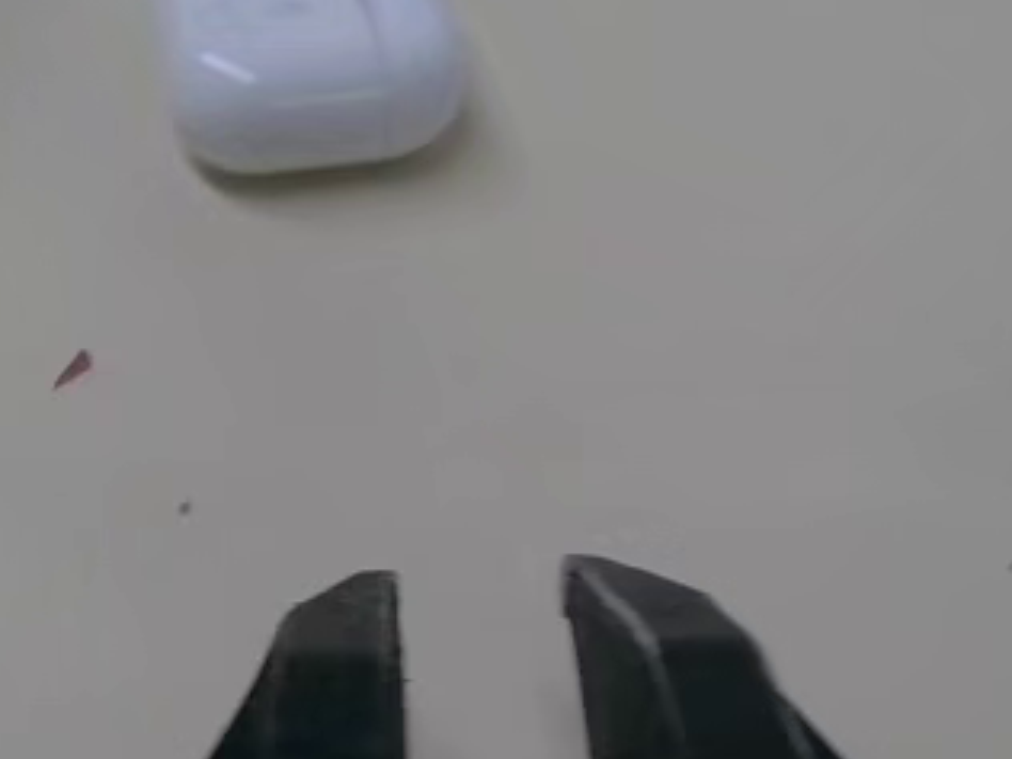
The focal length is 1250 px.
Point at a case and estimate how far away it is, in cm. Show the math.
Position in the image: (309, 30)
Opposite edges: (164, 52), (457, 18)
Size in the image = √((457 - 164)² + (52 - 18)²) = 295 px
Real size ≈ 4.3 cm
Depth = focal length · real size / size in the image = 1250 · 4.3 / 295 = 18.2 cm
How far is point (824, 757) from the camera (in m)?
0.07
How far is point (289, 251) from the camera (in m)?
0.18
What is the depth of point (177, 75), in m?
0.18
